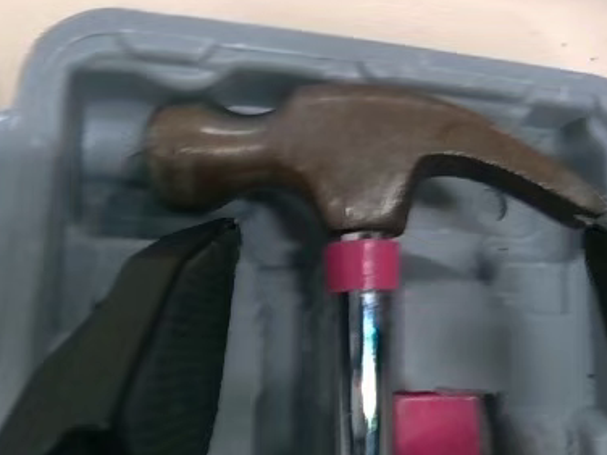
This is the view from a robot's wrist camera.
closer one? the point at <449, 405> / the point at <134, 323>
Answer:
The point at <134, 323>.
Find the distance between the point at <552, 417> and the camera.
Answer:
11.9 centimetres.
Say the depth of the point at <515, 446>.
Answer:
11.5 centimetres.
Depth reading at the point at <265, 381>?
Answer:
10.8 centimetres.
How far from the point at <265, 381> is the point at <134, 323>?
Answer:
4.0 centimetres.
What's the camera depth reading for the point at <330, 128>?
Answer:
10.6 centimetres.
Tell me if the point at <142, 41> is nearer to the camera than 17 centimetres. (yes/no)
Answer:
Yes.
